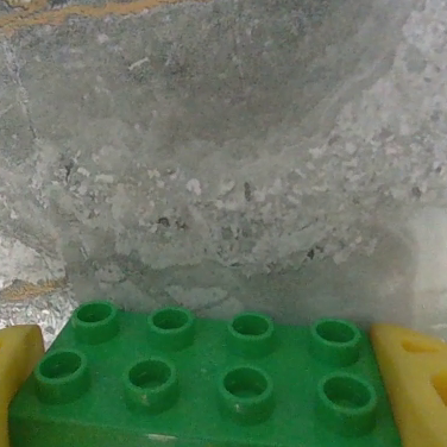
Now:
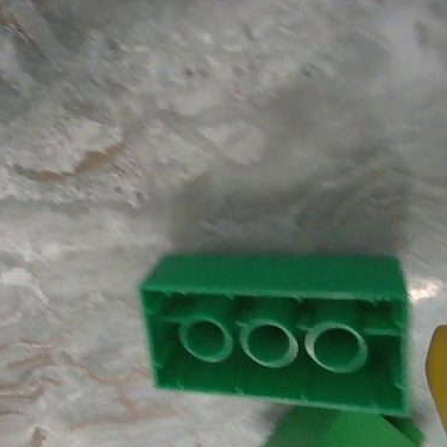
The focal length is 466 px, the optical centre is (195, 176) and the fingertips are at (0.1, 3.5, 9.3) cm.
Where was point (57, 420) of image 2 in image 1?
out of view
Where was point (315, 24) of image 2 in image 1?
[333, 202]
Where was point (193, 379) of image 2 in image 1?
out of view
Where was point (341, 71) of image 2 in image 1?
[352, 260]
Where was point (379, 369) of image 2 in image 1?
out of view
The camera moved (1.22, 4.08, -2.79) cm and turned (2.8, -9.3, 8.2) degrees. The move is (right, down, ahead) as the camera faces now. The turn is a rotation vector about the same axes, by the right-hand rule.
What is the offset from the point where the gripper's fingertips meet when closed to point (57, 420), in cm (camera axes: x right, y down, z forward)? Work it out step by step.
Same point in image 1: out of view, so can't triangulate
Depth ≈ 17.3 cm
Right of the camera ≈ -5.2 cm
Down from the camera ≈ 9.2 cm
Offset = (right, down, depth) - fingertips = (-5.2, 9.2, 17.3) - (0.1, 3.5, 9.3) = (-5.3, 5.7, 8.0) cm
Between the fingers? no
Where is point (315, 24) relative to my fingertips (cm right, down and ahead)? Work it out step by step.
Same point in image 1: (333, 202)
Lens distortion: small
Without the rotation = (333, 202) rotated by (-2.8, 9.3, -8.2) degrees = (425, 200)
Shift in y = 200 - 24 = 176 px
Pixels from centre = 200 - 176 = 24 px
Depth = (focal length · move down - pixels from centre · move ahead) / shift = (466 · 4.08 - 24 · (-2.79)) / 176 = (1901.28 - (-66.96)) / 176 = 1968.24 / 176 = 11.2 cm
Right of the camera = (x - centre x) · depth / focal length = (315 - 195) · 11.2 / 466 = 2.9 cm
Down from the camera = (y - centre y) · depth / focal length = (24 - 176) · 11.2 / 466 = -3.7 cm
Offset = (right, down, depth) - fingertips = (2.9, -3.7, 11.2) - (0.1, 3.5, 9.3) = (2.8, -7.2, 1.9) cm
Between the fingers? no
